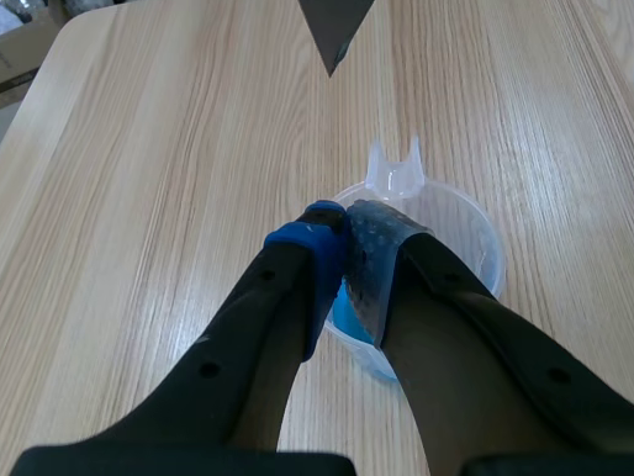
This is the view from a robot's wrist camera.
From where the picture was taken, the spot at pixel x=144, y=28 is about 55.3 cm away.
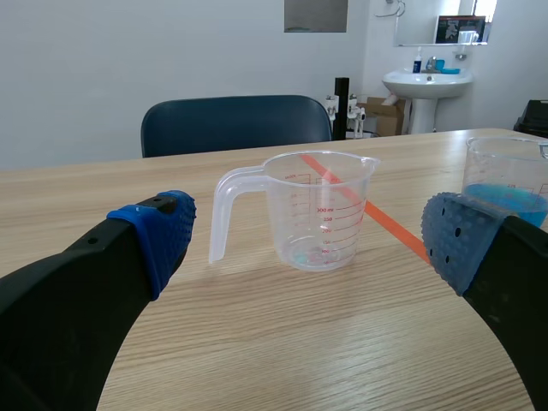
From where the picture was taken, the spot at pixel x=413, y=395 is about 18.7 cm away.
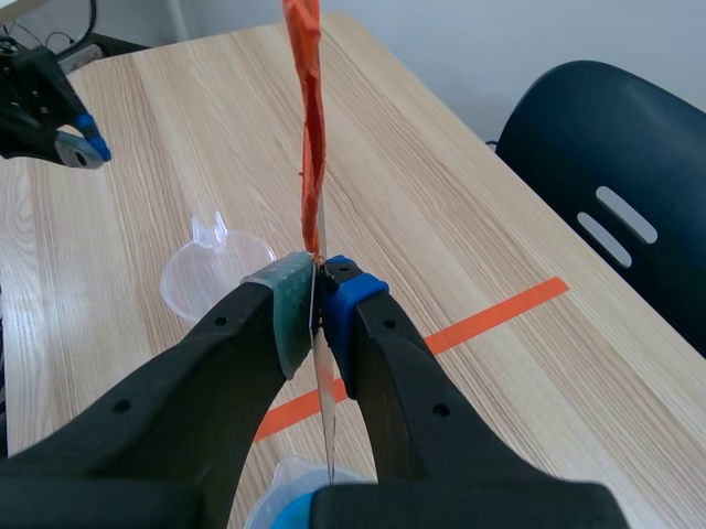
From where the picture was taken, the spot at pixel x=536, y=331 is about 43.3 cm away.
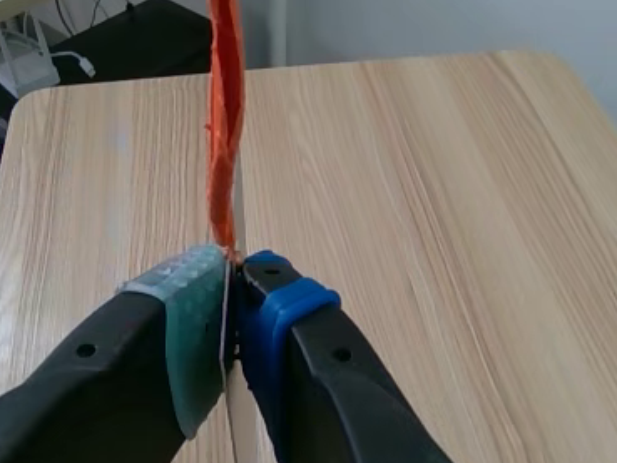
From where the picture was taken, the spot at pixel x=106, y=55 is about 120.5 cm away.
